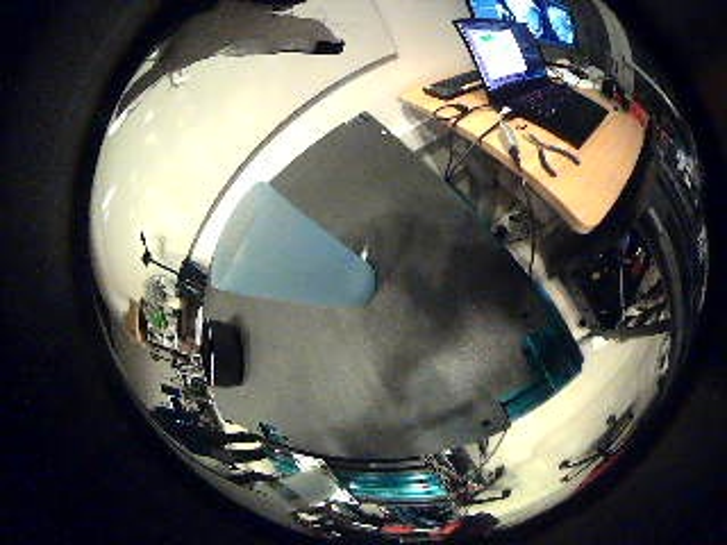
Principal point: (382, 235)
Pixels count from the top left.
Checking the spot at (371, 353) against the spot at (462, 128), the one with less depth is the spot at (371, 353).
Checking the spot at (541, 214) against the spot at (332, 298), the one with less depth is the spot at (332, 298).
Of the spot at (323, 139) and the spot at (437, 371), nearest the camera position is the spot at (437, 371).
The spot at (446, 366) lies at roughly 148 mm from the camera.
